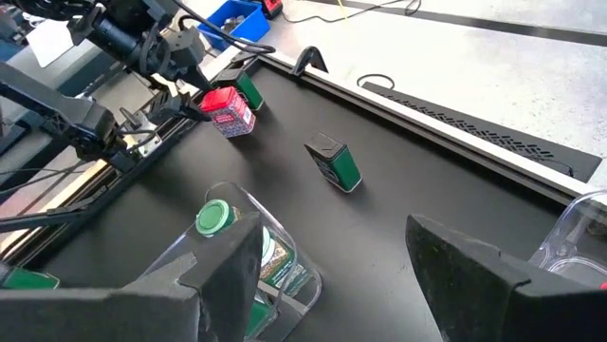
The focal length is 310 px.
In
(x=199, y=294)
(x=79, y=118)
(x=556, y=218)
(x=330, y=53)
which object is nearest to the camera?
(x=199, y=294)

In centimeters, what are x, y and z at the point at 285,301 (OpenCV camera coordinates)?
(-2.6, 14.8, 35.4)

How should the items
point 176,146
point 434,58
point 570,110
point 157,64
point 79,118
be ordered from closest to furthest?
point 157,64 < point 79,118 < point 176,146 < point 570,110 < point 434,58

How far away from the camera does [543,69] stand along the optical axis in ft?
4.289

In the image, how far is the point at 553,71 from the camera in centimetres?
128.4

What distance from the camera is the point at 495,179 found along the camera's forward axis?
1.240 ft

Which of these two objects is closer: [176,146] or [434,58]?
[176,146]

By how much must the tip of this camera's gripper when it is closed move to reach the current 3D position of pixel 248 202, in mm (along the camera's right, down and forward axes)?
(-82, 18, 264)

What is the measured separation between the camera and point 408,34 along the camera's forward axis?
1810 millimetres

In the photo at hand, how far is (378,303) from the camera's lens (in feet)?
1.157

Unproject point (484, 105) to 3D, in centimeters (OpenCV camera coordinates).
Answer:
(76.7, -29.0, 133.2)

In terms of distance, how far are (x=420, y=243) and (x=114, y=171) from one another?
0.749 metres

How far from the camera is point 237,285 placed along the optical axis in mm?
83

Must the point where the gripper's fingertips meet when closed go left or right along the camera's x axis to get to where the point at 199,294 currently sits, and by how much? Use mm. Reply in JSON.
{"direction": "left", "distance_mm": 32}

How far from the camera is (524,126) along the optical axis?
47.70 inches

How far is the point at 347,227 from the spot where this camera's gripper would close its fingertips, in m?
0.323

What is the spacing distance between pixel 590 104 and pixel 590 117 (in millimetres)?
59

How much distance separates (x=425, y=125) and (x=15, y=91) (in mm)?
644

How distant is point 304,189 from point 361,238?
12.6cm

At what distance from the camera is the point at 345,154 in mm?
385

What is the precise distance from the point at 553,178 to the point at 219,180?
49.1 cm

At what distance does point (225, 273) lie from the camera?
0.074 meters

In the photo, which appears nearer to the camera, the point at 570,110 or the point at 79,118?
the point at 79,118

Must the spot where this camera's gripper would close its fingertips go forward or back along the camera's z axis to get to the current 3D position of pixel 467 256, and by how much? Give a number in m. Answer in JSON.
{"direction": "back", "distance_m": 0.038}

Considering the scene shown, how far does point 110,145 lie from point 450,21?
1.822 metres

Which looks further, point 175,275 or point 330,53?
point 330,53

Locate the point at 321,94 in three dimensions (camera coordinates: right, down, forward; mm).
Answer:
(25, -148, 585)
